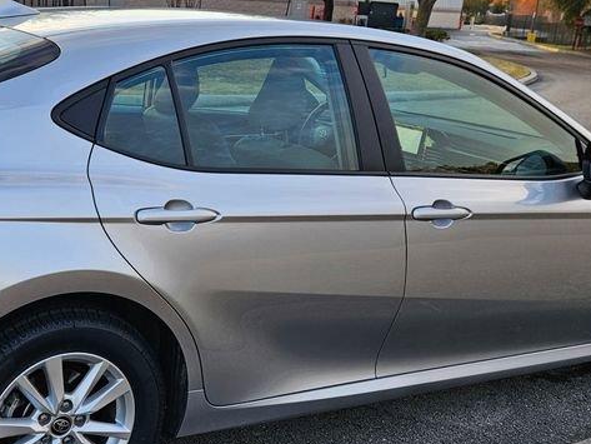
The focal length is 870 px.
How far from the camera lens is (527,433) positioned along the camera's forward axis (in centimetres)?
384

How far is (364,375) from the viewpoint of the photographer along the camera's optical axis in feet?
10.8

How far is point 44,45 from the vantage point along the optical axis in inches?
111

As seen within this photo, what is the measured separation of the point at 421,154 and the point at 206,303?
1.15 metres

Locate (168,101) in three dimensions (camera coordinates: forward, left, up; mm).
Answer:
(2829, 420, 395)

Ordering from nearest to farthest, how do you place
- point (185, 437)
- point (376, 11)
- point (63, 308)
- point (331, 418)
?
point (63, 308) → point (185, 437) → point (331, 418) → point (376, 11)

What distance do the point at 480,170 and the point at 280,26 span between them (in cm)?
100

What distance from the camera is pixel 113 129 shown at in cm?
266

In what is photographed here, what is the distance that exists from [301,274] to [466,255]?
0.76 meters

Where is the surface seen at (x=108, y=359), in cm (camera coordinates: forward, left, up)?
(258, 57, -42)

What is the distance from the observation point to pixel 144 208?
2.60 meters

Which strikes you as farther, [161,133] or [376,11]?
[376,11]

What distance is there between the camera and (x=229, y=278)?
9.09ft

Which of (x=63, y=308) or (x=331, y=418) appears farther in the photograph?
(x=331, y=418)

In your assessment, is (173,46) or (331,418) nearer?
(173,46)

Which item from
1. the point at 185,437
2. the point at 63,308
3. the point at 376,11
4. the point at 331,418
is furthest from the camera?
the point at 376,11

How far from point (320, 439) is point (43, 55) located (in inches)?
74.6

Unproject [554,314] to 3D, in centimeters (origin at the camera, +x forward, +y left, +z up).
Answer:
(383, -107, -39)

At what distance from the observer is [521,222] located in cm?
354

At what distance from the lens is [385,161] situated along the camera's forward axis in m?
3.25

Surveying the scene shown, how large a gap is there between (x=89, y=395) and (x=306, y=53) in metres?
1.49

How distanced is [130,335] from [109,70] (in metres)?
0.84

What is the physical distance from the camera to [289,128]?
10.3 ft
